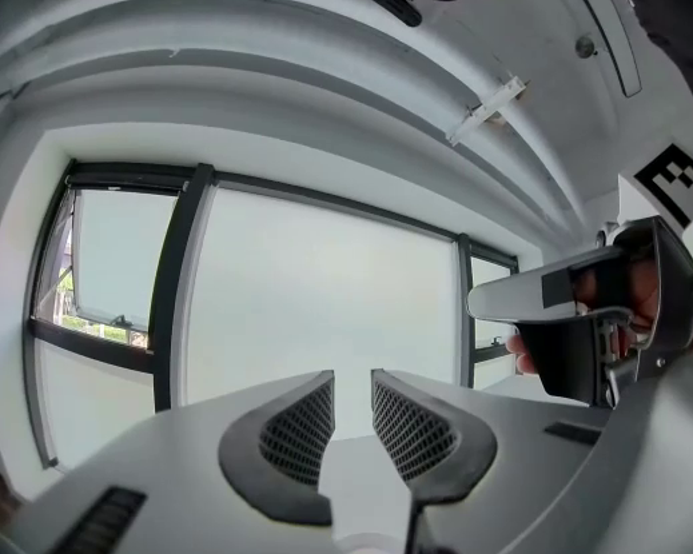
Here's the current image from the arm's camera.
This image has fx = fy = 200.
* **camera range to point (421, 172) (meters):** 0.899
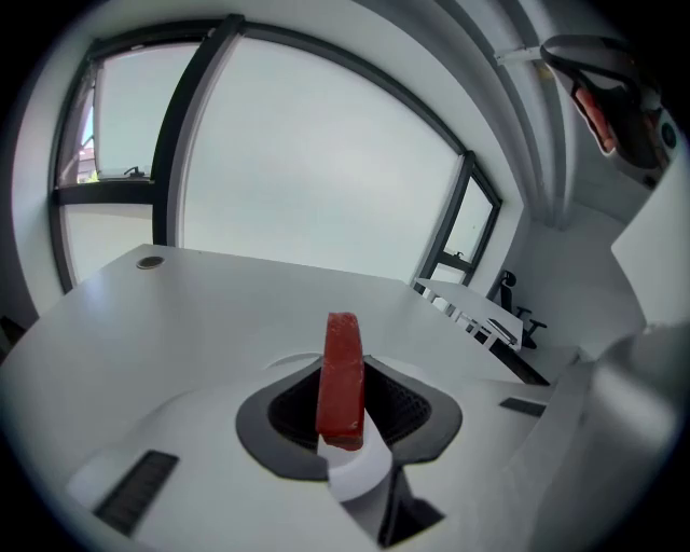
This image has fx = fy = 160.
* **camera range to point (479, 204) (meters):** 1.221
